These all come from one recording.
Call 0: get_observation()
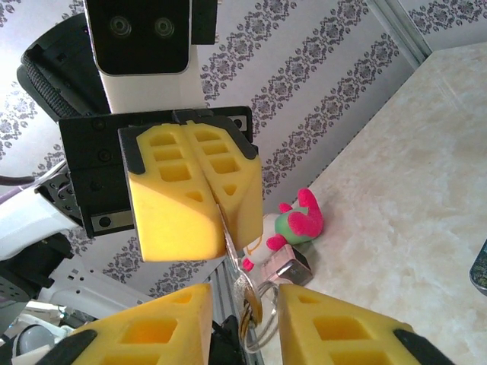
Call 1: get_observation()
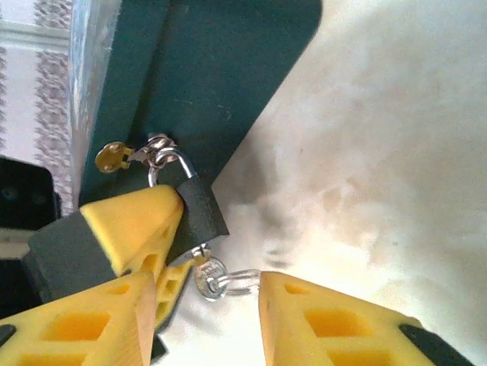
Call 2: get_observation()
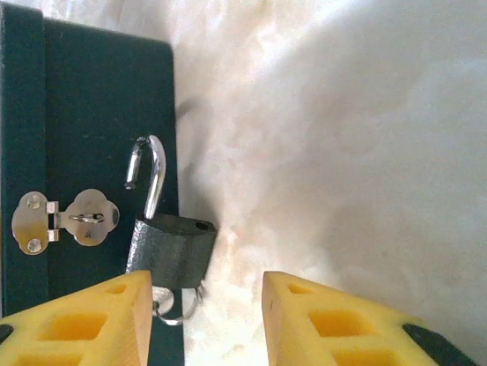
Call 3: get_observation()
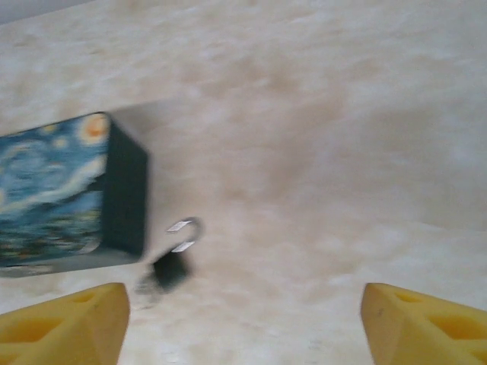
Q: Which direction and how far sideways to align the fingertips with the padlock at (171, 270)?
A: Left 66 millimetres
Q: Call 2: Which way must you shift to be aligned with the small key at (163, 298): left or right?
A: Left
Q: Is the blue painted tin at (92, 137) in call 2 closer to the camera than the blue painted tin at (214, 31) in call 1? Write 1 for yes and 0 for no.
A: 0
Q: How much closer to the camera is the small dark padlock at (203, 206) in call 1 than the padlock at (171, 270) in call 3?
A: 132 millimetres
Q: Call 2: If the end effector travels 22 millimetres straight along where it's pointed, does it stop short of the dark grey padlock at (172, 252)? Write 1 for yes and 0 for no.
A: 1
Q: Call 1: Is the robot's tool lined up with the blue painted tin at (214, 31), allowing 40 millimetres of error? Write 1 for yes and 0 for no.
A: 0
